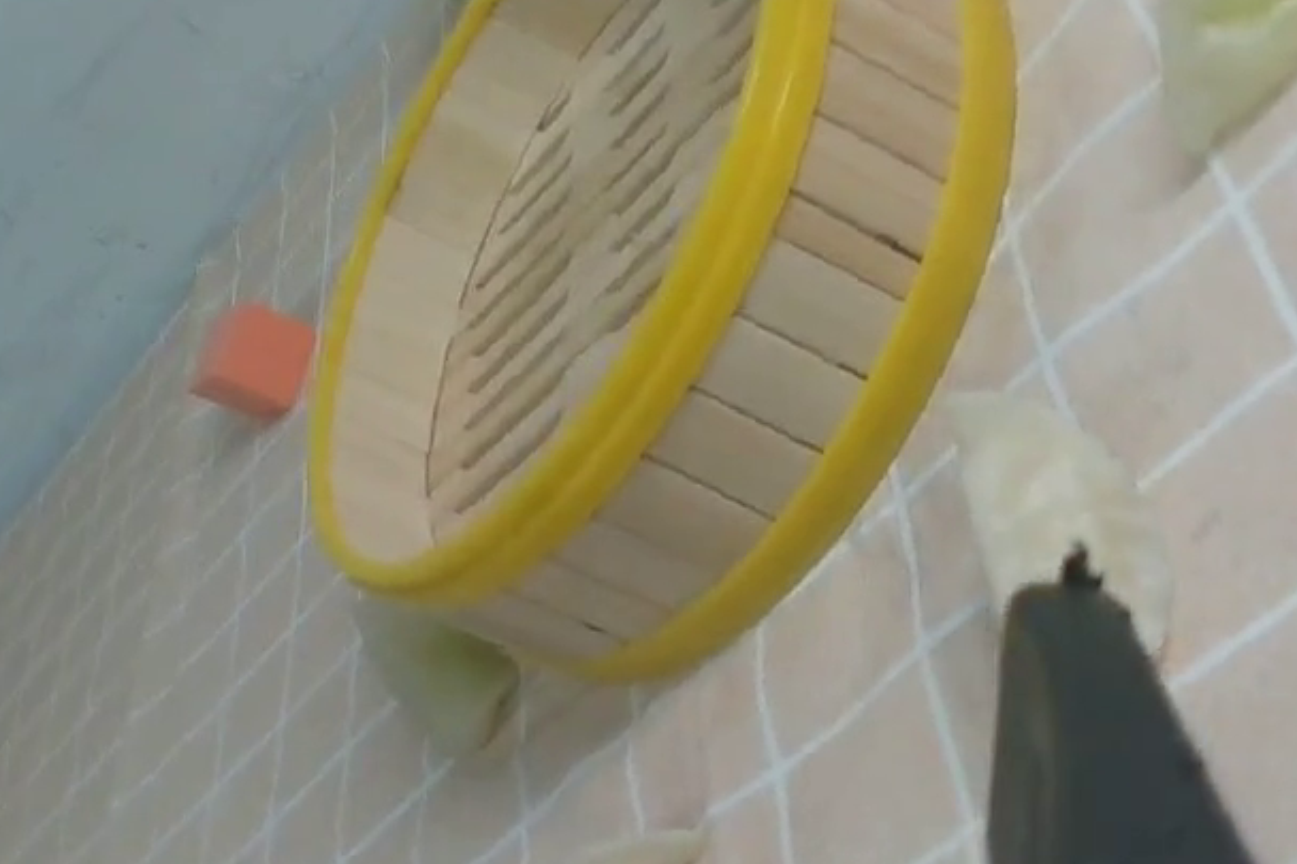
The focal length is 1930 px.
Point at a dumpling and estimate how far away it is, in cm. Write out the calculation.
Pixel: (1048, 489)
Opposite edges: (976, 541), (1148, 506)
Apparent size = √((1148 - 976)² + (541 - 506)²) = 176 px
True size ≈ 3.1 cm
Depth = focal length × true size / apparent size = 1930 × 3.1 / 176 = 34.0 cm
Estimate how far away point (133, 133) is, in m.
0.93
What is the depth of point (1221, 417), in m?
0.35
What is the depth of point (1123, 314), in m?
0.38
